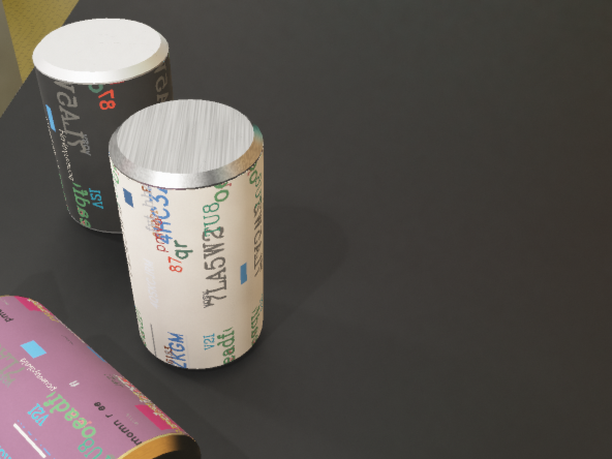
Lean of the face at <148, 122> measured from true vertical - 90°
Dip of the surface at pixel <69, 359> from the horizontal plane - 29°
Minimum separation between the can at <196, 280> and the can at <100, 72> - 53 mm
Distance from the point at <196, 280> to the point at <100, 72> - 130 mm
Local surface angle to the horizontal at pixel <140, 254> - 90°
